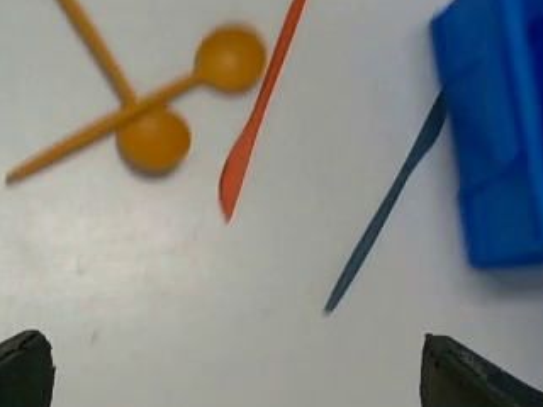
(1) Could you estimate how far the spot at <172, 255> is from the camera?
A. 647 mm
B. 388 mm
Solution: B.
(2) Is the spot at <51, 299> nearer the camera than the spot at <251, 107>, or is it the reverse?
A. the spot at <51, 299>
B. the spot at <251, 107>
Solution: A.
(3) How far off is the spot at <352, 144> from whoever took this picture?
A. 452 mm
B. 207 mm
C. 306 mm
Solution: A.
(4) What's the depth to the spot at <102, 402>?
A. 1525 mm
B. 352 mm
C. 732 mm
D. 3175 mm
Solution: B.
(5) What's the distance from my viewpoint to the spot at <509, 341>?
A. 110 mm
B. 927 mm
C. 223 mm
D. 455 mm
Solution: D.
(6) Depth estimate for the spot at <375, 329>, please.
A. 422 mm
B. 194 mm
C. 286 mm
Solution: A.
